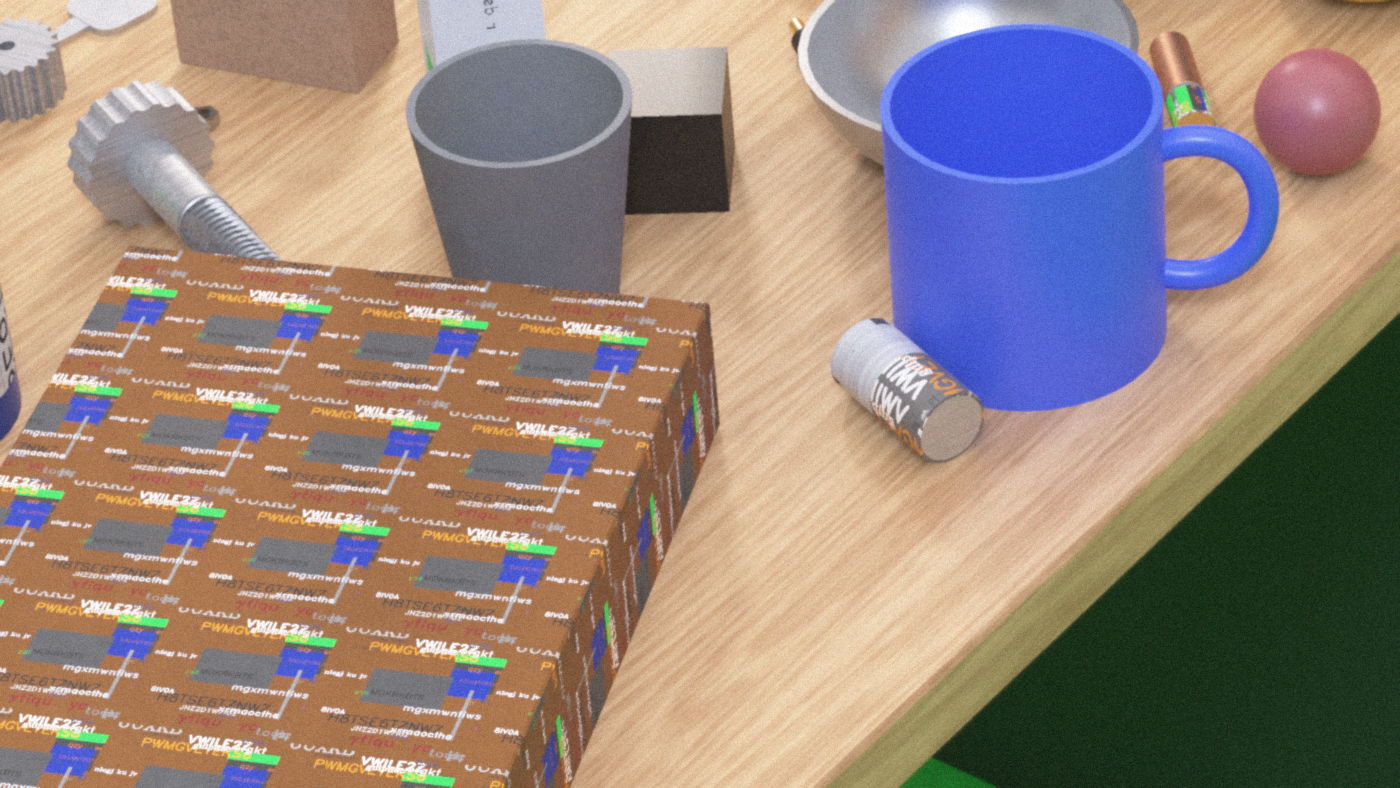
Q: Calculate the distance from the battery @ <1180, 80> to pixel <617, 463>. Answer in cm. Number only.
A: 31
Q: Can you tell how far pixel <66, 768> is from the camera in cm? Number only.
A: 147
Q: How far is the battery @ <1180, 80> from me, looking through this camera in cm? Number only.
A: 177
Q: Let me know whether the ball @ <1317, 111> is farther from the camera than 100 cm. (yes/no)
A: yes
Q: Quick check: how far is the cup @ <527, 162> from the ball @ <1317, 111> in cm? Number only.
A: 27
